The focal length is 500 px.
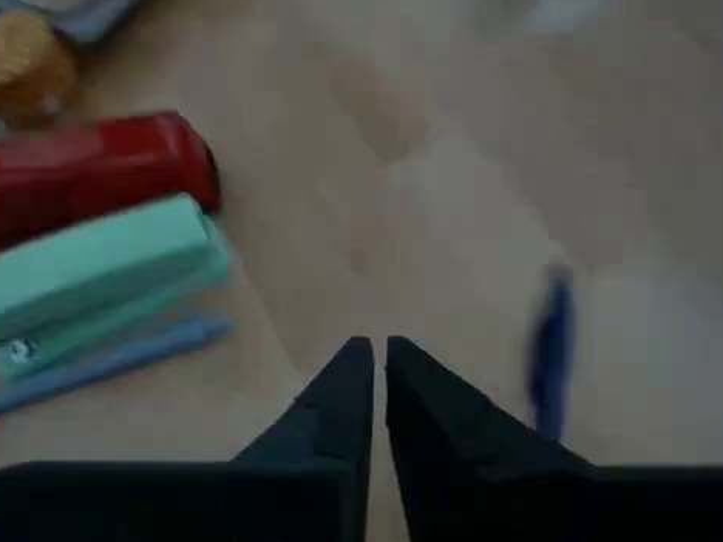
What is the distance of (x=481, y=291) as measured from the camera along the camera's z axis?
0.23 meters

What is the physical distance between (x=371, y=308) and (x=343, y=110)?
11.8 cm

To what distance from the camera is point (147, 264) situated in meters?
0.21

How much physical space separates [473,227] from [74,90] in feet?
0.85

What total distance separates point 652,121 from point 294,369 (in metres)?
0.21

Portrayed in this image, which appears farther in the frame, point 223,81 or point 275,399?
point 223,81

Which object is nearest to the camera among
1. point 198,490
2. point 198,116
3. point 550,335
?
point 198,490

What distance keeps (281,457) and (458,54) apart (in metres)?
0.28

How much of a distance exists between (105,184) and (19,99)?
0.366 ft

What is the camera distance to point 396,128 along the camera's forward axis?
10.57 inches

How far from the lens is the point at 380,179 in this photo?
0.840 feet

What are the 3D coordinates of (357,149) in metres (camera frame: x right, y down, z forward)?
(-0.002, -0.065, 0.266)

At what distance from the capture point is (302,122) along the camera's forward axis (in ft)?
0.91

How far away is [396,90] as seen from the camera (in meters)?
0.28

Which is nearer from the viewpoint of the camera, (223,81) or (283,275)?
(283,275)

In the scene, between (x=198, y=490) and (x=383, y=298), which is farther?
(x=383, y=298)

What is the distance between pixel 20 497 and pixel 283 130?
0.858 ft

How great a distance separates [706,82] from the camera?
0.850 ft

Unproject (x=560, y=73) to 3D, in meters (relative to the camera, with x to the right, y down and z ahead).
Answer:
(0.106, -0.105, 0.272)

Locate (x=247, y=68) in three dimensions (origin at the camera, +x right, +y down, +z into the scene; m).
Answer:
(-0.069, -0.123, 0.299)

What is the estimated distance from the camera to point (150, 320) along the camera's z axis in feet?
0.76

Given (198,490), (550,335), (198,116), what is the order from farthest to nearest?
(198,116)
(550,335)
(198,490)

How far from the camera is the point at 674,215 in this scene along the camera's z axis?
23.1 centimetres
